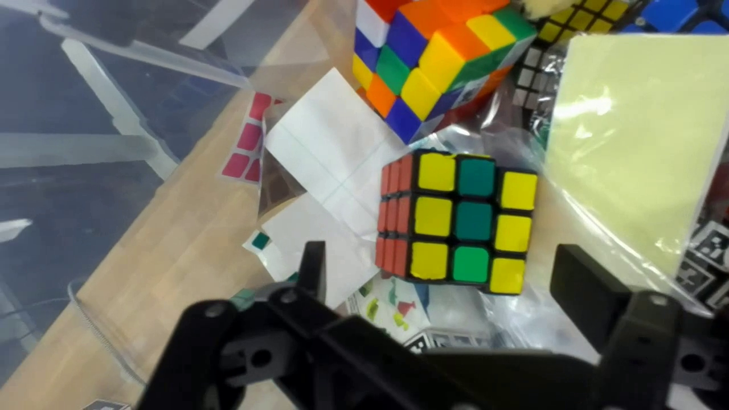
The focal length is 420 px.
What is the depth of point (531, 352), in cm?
9.7
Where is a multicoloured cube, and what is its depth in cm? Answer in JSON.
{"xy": [457, 205], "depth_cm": 17.3}
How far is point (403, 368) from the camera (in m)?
0.082
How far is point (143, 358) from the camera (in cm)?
48.6
